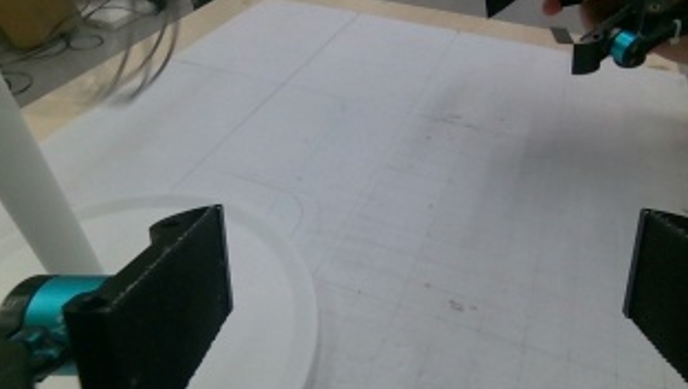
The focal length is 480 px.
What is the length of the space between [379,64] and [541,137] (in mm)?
184

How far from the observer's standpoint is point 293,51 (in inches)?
20.34

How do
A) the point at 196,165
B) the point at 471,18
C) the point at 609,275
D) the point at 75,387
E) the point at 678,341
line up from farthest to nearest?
the point at 471,18 > the point at 196,165 > the point at 609,275 > the point at 75,387 > the point at 678,341

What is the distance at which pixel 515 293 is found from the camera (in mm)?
275

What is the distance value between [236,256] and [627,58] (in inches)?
9.87

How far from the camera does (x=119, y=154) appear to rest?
0.38 m

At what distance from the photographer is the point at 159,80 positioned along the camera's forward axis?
1.531 ft

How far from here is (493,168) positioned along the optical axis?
366 mm

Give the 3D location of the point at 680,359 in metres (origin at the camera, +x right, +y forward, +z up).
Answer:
(0.058, 0.077, -0.029)

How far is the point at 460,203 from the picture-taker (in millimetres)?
336

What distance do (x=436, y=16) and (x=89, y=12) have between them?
1915mm

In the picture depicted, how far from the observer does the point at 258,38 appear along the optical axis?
1.773 ft

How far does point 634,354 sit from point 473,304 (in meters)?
0.09

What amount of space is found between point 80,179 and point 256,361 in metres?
0.21

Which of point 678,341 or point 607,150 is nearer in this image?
point 678,341

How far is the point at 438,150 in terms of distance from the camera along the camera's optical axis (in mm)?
383

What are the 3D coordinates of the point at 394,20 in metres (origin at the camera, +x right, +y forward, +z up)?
(0.063, 0.585, 0.212)

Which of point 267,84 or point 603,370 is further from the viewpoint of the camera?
point 267,84

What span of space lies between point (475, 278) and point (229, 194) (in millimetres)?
178

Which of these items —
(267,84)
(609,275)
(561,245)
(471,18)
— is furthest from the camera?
(471,18)

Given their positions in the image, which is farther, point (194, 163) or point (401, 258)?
point (194, 163)

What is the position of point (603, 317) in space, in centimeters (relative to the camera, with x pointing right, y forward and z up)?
(14.9, 26.1, -7.1)

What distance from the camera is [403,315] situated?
0.870 feet
